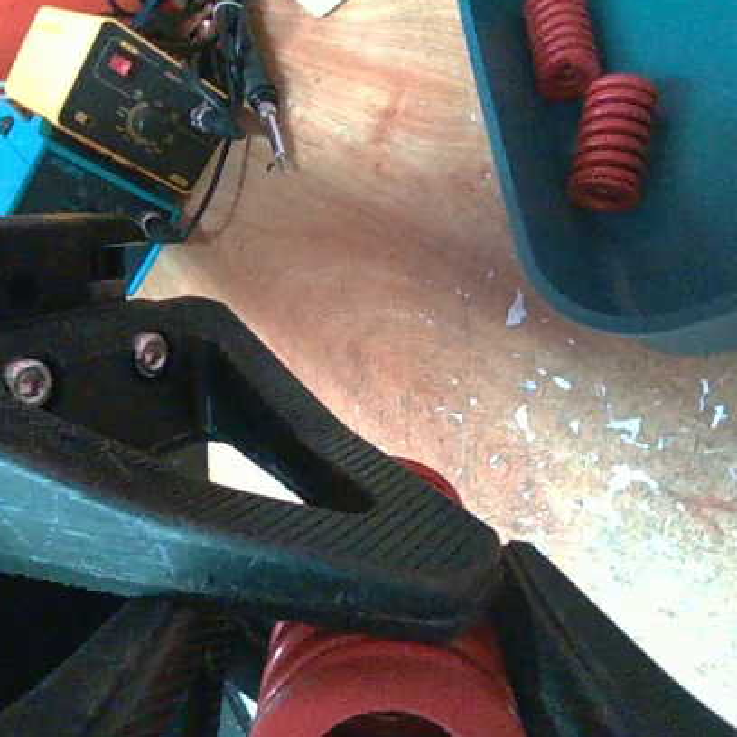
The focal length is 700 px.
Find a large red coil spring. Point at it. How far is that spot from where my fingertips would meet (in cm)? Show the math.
Where the fingertips would meet: pixel (362, 576), depth ~ 9.6 cm
Large red coil spring: pixel (564, 49), depth ~ 31.7 cm
Ahead = object depth - fingertip depth = 31.7 - 9.6 = 22.1 cm
Right of the fingertips ~ 9.4 cm
Down from the fingertips ~ -16.2 cm
Distance = sqrt(ahead**2 + right**2 + down**2) = sqrt(22.1**2 + 9.4**2 + (-16.2)**2) = 29.0 cm
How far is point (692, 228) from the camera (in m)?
0.280
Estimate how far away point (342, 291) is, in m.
0.405
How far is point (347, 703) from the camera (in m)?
0.071
